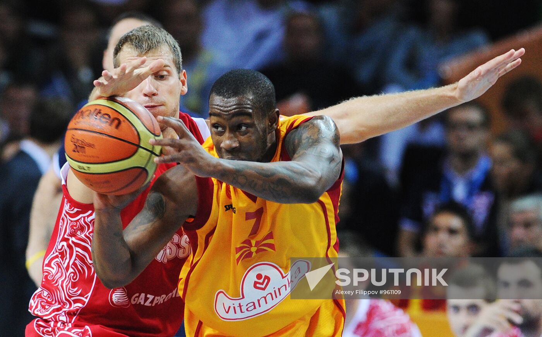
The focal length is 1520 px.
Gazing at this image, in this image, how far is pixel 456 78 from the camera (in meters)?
15.7

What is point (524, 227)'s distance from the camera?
512 inches

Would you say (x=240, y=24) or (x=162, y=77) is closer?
(x=162, y=77)

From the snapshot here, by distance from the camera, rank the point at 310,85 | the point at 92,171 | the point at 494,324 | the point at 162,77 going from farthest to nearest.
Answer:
the point at 310,85 > the point at 494,324 > the point at 162,77 > the point at 92,171

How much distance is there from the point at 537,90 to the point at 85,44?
568cm

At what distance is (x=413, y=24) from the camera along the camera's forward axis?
18.5 meters

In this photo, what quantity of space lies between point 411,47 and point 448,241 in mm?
4968

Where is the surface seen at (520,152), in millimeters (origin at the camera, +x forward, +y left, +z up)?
(14312, -2351, 150)

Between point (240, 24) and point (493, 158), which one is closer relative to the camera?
point (493, 158)

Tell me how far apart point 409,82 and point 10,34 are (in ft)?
17.0

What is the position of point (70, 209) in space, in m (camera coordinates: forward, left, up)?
(7.71, 1.02, -0.21)

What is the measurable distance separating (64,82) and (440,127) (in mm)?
4535

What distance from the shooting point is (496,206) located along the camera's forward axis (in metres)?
14.1

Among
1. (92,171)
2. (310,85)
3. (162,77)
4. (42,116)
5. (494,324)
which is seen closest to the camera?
(92,171)

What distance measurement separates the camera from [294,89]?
17328mm

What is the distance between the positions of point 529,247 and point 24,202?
14.3ft

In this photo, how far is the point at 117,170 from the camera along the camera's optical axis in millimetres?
6285

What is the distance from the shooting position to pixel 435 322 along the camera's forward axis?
10.9 m

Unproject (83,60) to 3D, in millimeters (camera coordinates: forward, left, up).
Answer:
(17953, 2220, 1283)

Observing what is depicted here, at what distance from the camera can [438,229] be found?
1306cm

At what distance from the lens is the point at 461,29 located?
59.8ft

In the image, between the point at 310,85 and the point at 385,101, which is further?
the point at 310,85

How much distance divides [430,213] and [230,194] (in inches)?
303
